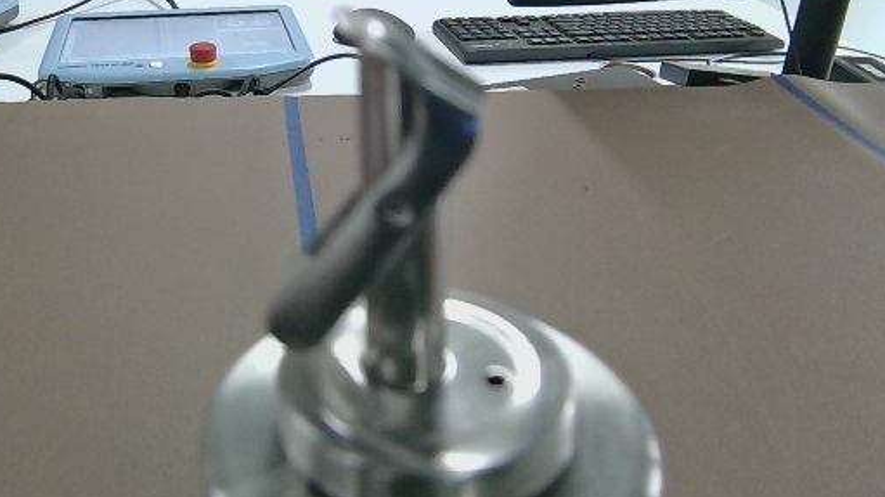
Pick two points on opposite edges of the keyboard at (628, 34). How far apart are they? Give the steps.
Physical size ~ 43.4 cm
Edges: (442, 42), (763, 29)
Size in the image = sqrt((763 - 442)**2 + (42 - 29)**2) = 321 px
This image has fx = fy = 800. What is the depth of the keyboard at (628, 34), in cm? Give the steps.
Depth = focal length * physical size / size in the image = 800 * 43.4 / 321 = 108.2 cm
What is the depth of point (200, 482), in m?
0.286
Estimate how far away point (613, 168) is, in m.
0.517
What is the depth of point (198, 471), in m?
0.290
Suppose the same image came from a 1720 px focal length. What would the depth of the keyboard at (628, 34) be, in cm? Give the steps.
Depth = focal length * physical size / size in the image = 1720 * 43.4 / 321 = 232.5 cm
